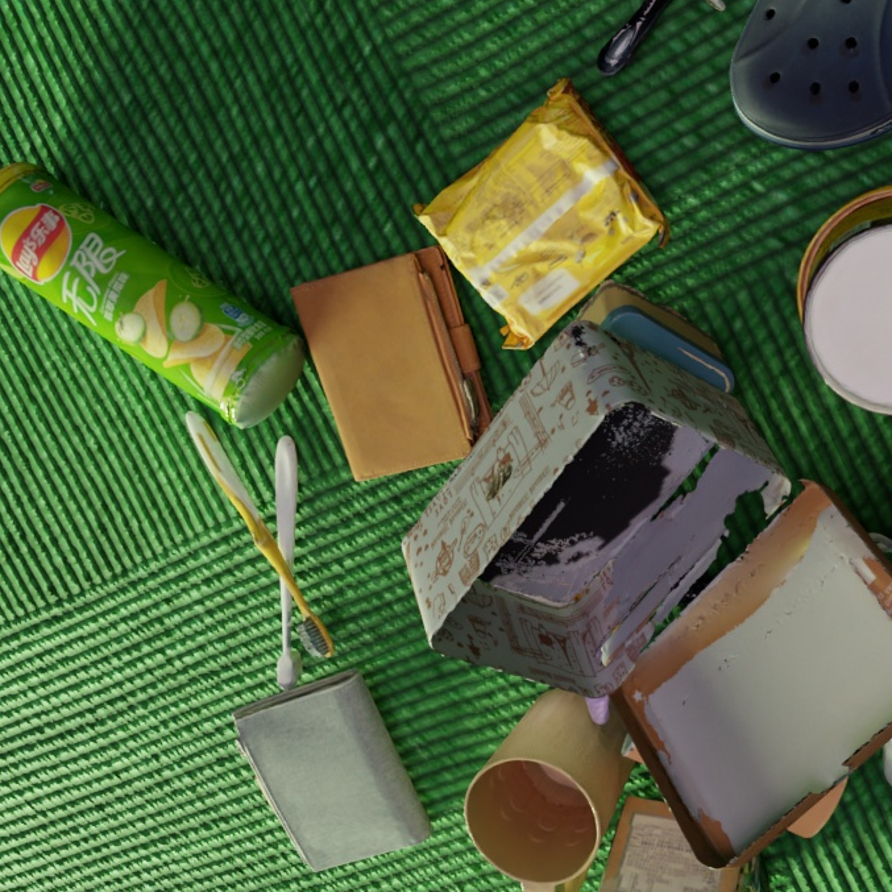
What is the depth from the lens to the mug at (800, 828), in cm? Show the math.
Edge pixels: (621, 752), (842, 796)
Real size across the view ≈ 13.6 cm
Size in pixels = √((842 − 621)² + (796 − 752)²) = 225 px
Focal length ≈ 1210 px
Distance from the camera = focal length × real size ÷ size in pixels = 1210 × 13.6 ÷ 225 = 73.1 cm
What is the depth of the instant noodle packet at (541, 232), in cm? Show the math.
Edge pixels: (460, 275), (620, 151)
Real size across the view ≈ 11.7 cm
Size in pixels = √((620 − 460)² + (275 − 151)²) = 202 px
Distance from the camera = focal length × real size ÷ size in pixels = 1210 × 11.7 ÷ 202 = 70.1 cm
